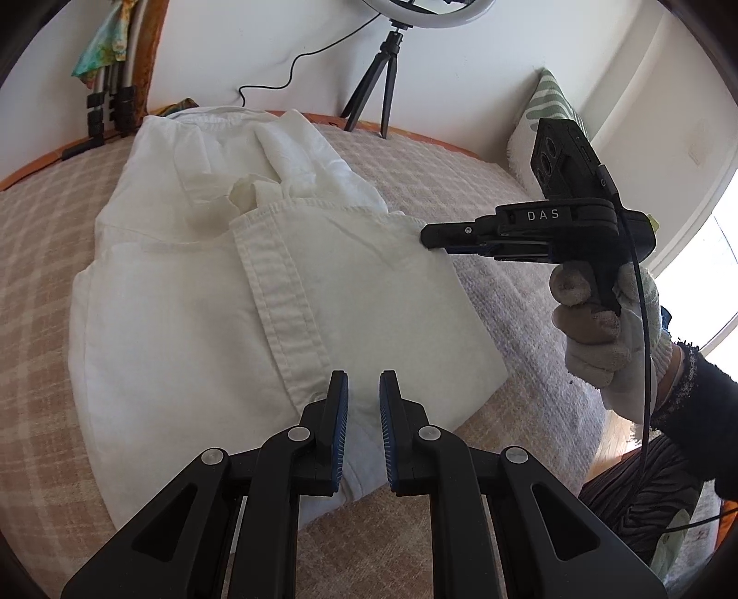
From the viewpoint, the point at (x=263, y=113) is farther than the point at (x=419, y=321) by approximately 0.146 m.
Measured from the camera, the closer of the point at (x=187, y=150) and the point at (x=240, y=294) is the point at (x=240, y=294).
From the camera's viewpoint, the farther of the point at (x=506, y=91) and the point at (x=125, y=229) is the point at (x=506, y=91).
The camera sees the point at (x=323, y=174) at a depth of 0.225 m.
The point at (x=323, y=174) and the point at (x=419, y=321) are 0.154 m apart.
